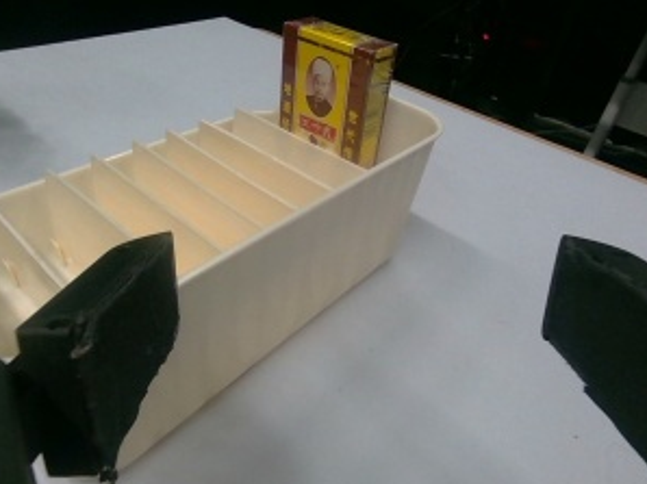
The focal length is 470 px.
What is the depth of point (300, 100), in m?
0.28
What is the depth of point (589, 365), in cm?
8.2
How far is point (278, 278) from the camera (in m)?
0.19
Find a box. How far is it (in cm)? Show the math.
Pixel: (339, 61)
Edges: (320, 144), (342, 29)
Apparent size = sqrt((342 - 320)^2 + (144 - 29)^2) = 117 px
Physical size ≈ 6.3 cm
Depth = focal length * physical size / apparent size = 470 * 6.3 / 117 = 25.3 cm
